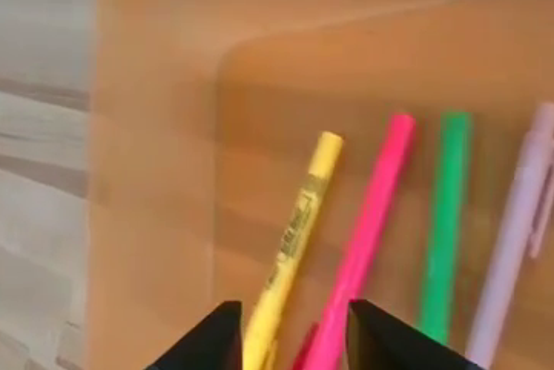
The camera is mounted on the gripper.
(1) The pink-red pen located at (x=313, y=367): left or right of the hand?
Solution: right
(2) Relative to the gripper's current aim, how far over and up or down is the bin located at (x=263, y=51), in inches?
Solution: left 0 inches and up 2 inches
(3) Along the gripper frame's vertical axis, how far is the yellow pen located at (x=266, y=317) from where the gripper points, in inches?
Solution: down 2 inches
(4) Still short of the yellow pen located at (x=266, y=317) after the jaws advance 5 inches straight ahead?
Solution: no
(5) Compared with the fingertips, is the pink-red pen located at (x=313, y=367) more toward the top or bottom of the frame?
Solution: bottom
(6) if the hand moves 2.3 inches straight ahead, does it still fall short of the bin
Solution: yes
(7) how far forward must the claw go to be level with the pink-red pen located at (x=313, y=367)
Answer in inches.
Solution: 3 inches
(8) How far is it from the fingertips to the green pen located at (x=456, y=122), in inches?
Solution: 4 inches
